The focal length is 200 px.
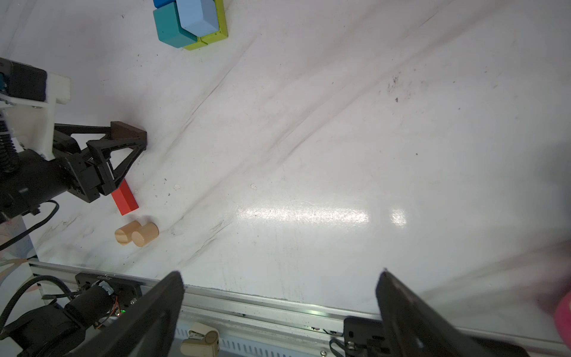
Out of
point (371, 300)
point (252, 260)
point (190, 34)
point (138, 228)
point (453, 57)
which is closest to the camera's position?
point (453, 57)

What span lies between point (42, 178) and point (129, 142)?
95 millimetres

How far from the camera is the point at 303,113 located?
243 millimetres

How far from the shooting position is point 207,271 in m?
0.351

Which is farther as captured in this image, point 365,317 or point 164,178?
point 164,178

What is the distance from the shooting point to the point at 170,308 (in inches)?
3.36

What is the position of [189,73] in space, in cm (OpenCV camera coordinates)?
(-12.3, -12.5, 27.6)

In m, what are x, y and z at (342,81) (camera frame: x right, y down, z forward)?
(0.071, -0.093, 0.223)

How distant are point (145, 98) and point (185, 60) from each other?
94 millimetres

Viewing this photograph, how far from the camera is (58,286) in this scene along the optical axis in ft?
1.510

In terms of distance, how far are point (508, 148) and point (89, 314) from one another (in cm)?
69.3

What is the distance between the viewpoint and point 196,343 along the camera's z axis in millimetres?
349

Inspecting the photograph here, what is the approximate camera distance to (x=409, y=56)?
0.655ft

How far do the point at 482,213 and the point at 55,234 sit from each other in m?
0.800

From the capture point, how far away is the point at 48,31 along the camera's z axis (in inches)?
13.32

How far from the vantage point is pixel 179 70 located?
0.921 ft
